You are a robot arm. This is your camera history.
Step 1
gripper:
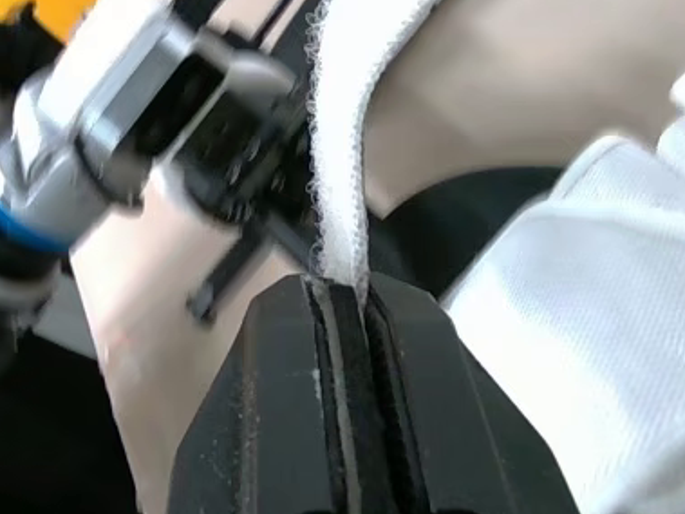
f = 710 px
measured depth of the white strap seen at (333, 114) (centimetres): 8.2
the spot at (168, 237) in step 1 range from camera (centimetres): 45.4
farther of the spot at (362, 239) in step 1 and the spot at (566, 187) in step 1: spot at (566, 187) in step 1
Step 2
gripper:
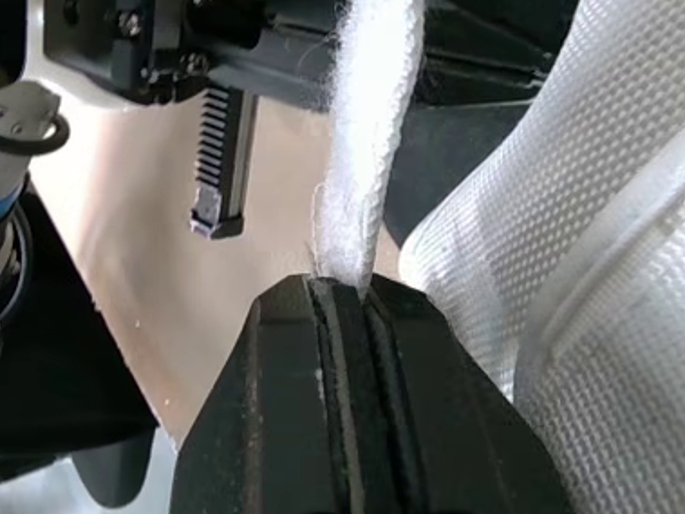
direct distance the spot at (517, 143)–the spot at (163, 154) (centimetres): 23.8
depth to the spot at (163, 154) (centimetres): 31.1
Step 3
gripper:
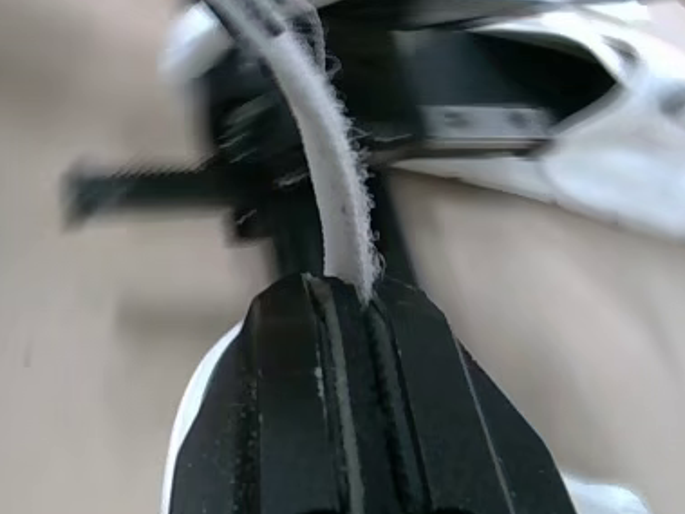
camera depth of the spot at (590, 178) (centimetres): 28.7
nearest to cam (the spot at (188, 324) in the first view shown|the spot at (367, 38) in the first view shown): spot at (367, 38) in the first view shown
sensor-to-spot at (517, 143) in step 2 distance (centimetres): 9.9
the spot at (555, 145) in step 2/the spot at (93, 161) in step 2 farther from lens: spot at (93, 161) in step 2
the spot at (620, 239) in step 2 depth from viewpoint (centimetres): 7.9
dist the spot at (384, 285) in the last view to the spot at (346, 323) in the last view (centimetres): 0.8
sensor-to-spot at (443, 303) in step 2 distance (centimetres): 10.1
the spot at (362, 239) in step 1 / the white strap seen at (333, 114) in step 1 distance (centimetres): 1.5
